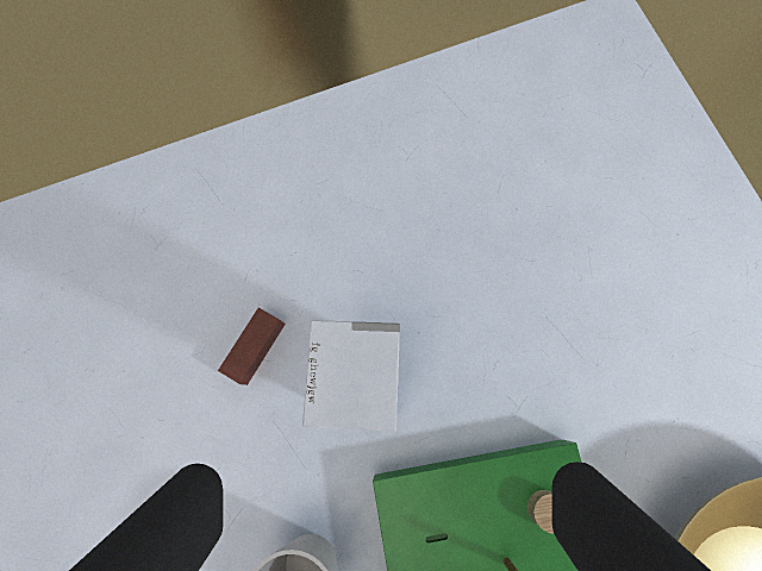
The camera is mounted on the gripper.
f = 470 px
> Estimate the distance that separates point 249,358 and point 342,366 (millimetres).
214 mm
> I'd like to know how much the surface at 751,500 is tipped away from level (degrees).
45 degrees
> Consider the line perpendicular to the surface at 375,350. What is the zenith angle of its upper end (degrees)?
0 degrees
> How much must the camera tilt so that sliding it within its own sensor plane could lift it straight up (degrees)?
76 degrees
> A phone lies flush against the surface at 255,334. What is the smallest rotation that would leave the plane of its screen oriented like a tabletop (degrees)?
0 degrees
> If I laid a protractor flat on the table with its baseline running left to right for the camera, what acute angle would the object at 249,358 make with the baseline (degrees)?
60 degrees
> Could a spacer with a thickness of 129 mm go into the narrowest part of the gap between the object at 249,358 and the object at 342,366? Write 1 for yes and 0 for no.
0
